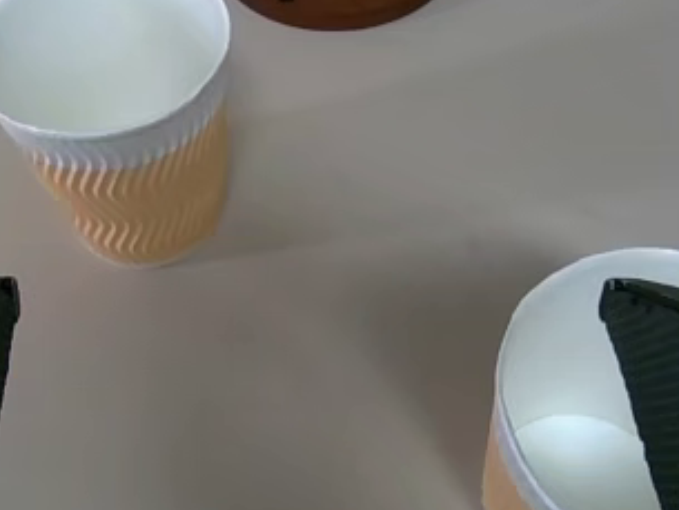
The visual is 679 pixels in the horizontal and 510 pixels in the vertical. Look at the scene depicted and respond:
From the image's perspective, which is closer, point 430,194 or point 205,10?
point 205,10

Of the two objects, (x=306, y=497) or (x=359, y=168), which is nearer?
(x=306, y=497)

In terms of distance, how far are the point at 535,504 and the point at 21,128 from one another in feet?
0.511

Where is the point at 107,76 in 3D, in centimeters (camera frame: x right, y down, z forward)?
(-7.6, -5.9, 28.2)

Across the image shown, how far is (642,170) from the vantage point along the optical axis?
321 millimetres

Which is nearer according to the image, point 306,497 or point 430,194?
point 306,497

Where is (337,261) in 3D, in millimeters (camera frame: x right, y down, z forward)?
(-1, 2, 306)

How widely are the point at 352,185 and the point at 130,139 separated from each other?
0.355ft

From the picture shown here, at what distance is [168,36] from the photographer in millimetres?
272

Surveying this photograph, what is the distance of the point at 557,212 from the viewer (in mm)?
314

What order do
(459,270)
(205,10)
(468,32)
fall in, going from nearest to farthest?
1. (205,10)
2. (459,270)
3. (468,32)

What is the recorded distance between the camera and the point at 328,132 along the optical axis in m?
0.333

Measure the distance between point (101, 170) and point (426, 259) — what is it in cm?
11.8

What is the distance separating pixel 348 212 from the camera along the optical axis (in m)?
0.316

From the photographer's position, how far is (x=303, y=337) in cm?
29.2

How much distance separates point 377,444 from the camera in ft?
0.905

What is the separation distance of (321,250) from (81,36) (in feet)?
0.355

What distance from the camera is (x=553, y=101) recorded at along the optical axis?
33.8 centimetres

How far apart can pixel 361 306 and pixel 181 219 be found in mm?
67

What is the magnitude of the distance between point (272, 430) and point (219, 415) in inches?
0.71

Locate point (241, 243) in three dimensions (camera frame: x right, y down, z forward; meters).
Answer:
(-0.035, -0.004, 0.310)

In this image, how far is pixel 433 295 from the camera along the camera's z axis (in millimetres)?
299

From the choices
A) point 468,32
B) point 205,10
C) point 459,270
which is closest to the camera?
point 205,10
